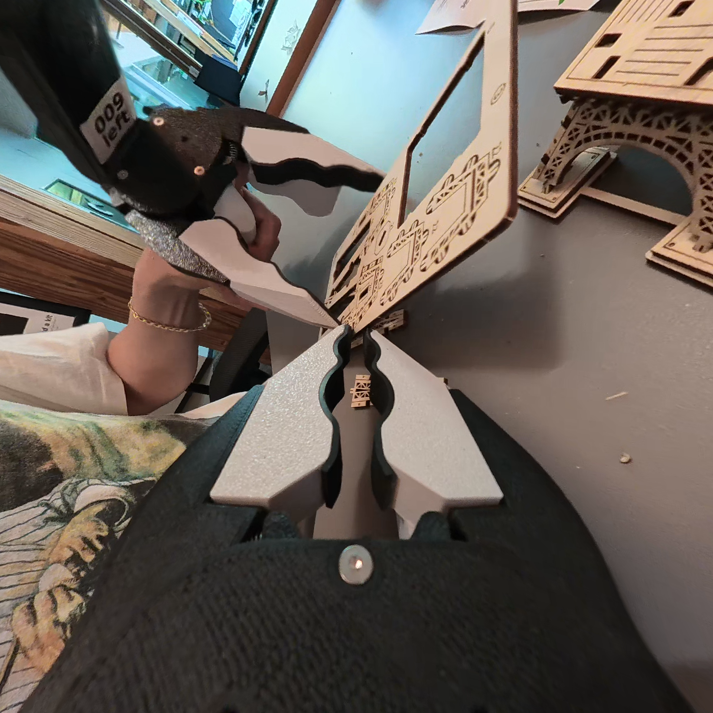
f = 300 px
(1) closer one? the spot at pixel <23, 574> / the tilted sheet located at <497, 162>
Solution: tilted sheet located at <497, 162>
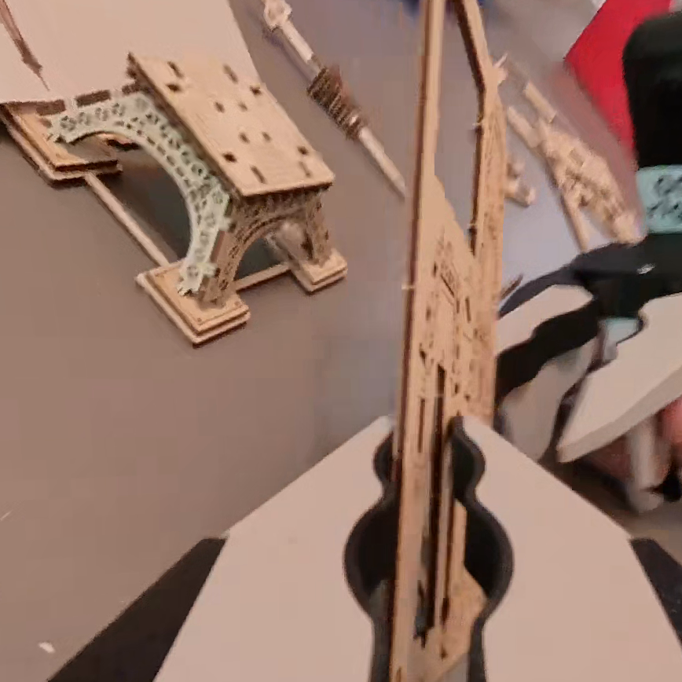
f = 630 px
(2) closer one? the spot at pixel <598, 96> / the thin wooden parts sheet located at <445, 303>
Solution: thin wooden parts sheet located at <445, 303>
